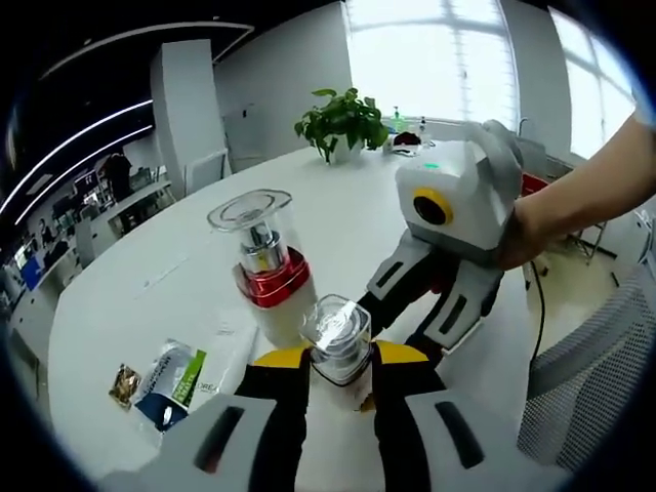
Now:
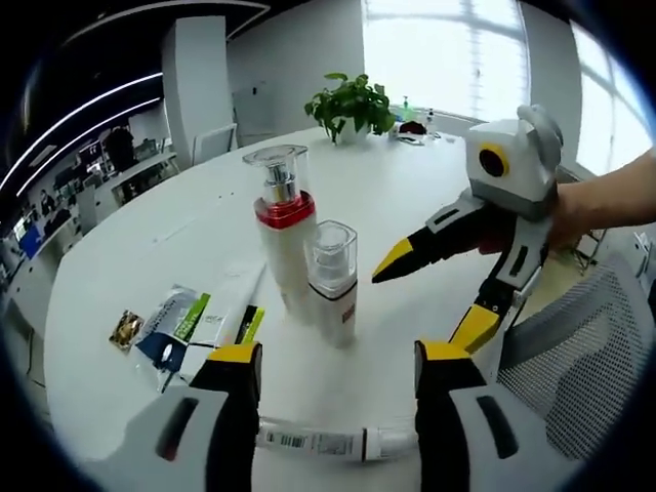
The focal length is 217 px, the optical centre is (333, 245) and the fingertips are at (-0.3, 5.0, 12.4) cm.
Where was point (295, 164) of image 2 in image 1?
[277, 218]
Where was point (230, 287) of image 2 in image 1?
[225, 345]
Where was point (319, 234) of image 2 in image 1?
[318, 316]
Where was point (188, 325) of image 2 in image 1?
[185, 387]
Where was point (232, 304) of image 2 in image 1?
[229, 365]
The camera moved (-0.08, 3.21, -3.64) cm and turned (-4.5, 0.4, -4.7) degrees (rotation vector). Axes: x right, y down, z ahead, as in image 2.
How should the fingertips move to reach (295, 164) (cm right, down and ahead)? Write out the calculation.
Match in image 1: (277, 218)
Lens distortion: too large to triangulate
Depth ≈ 13.6 cm
Right of the camera ≈ -2.5 cm
Down from the camera ≈ -5.4 cm
From the fingertips = (right, down, depth) - fingertips = (-2.5, -5.4, 13.6) - (-0.3, 5.0, 12.4) = (-2.2, -10.4, 1.2) cm
If I closed now, would that point be between the fingertips? no
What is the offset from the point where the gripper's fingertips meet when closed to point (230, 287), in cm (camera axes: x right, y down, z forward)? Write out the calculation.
Match in image 1: (225, 345)
Lens distortion: too large to triangulate
Depth ≈ 23.4 cm
Right of the camera ≈ -12.3 cm
Down from the camera ≈ 5.0 cm
From the fingertips = (right, down, depth) - fingertips = (-12.3, 5.0, 23.4) - (-0.3, 5.0, 12.4) = (-12.0, 0.0, 11.0) cm
If I closed now, would that point be between the fingertips? no
